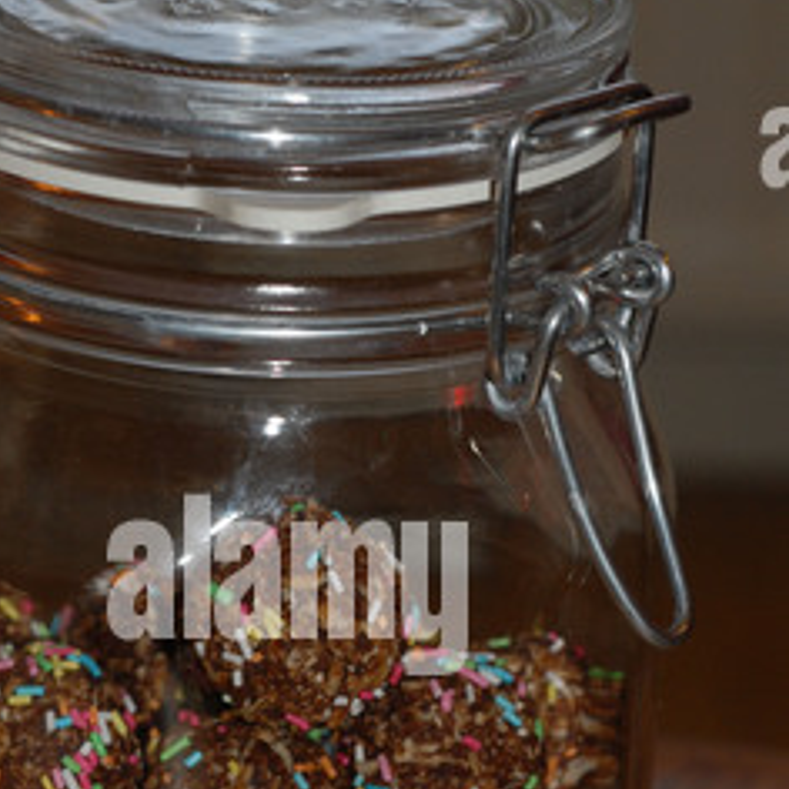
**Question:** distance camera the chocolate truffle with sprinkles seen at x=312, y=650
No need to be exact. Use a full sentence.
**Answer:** As far as I can tell, the chocolate truffle with sprinkles seen at x=312, y=650 is 0.50 m from the camera.

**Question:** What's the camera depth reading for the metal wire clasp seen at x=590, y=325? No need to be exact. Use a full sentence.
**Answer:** The metal wire clasp seen at x=590, y=325 lies at roughly 0.50 m from the camera.

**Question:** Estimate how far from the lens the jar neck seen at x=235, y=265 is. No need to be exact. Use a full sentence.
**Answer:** The distance between the camera and the jar neck seen at x=235, y=265 comes out to 0.49 m.

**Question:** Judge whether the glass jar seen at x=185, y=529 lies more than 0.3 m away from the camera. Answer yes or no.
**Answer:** Yes

